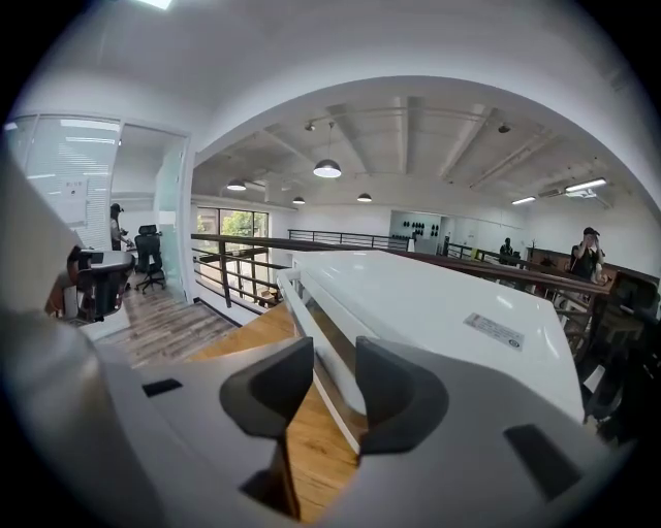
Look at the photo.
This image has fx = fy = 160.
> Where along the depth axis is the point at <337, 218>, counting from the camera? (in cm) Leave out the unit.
638.1
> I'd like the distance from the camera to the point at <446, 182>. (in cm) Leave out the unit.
454.9
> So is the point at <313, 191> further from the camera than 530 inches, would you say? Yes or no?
No
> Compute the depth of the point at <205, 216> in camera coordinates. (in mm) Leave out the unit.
4493
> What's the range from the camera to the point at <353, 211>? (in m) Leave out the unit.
6.169
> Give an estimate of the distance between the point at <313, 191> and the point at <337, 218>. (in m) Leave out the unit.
1.595
